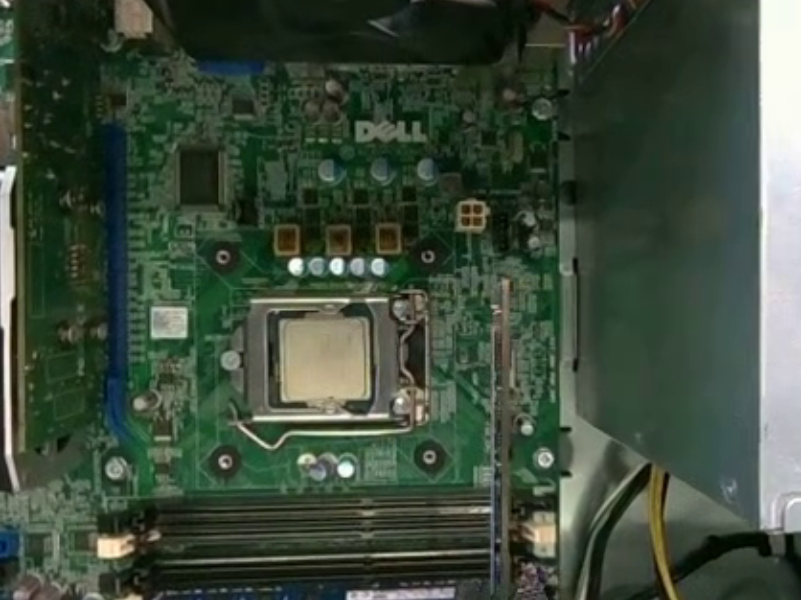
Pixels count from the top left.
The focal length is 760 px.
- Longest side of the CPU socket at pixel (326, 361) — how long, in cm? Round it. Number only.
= 7
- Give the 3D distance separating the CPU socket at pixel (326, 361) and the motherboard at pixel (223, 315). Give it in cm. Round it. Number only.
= 4
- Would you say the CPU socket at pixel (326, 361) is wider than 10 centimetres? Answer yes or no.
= no
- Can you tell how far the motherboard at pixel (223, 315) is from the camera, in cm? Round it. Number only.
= 28
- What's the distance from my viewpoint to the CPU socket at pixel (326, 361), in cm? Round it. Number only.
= 28
